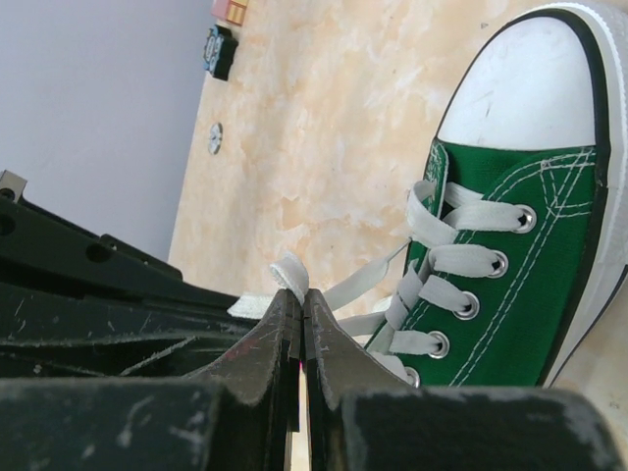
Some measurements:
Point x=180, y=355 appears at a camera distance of 17.8cm.
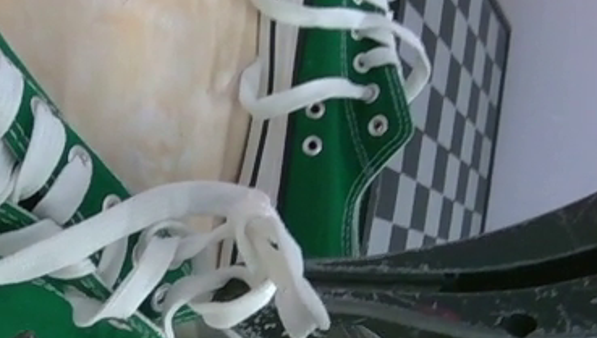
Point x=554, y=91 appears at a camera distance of 75.0cm.
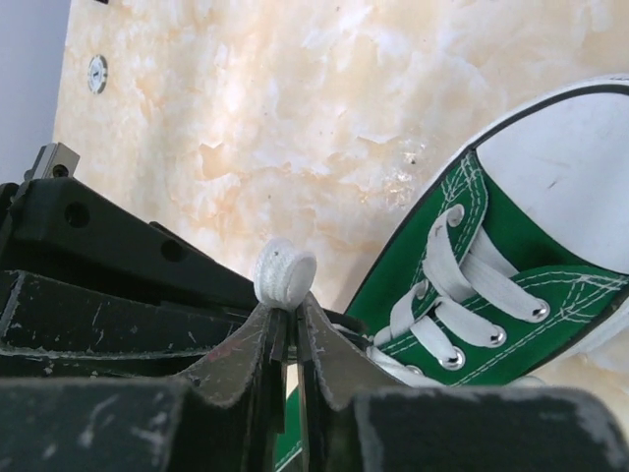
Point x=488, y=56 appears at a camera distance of 20.2cm.
